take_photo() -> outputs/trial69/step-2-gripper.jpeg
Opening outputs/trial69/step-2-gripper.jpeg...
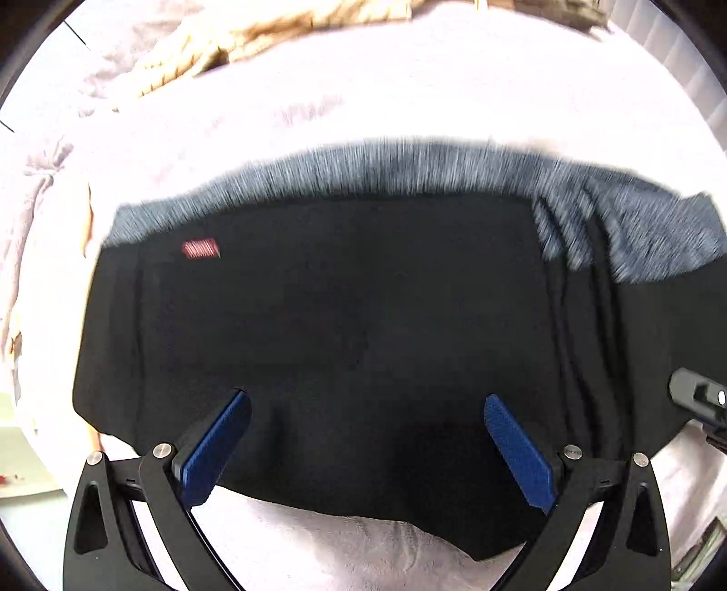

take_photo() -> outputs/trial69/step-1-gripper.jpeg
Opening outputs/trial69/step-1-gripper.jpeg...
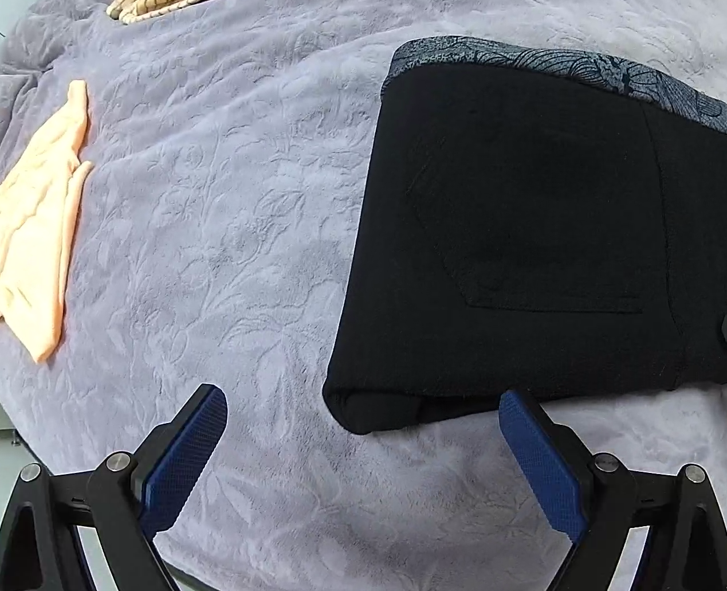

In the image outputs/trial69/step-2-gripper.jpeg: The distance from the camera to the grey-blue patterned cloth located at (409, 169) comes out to 0.125 m.
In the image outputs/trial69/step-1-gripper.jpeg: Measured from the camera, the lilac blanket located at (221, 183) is 0.207 m away.
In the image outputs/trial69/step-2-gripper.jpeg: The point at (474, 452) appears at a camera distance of 0.109 m.
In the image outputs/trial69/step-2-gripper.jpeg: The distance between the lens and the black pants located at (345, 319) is 0.124 m.
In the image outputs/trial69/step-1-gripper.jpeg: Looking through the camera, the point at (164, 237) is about 0.208 m away.
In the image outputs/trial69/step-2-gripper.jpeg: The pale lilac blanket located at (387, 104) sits 0.158 m from the camera.
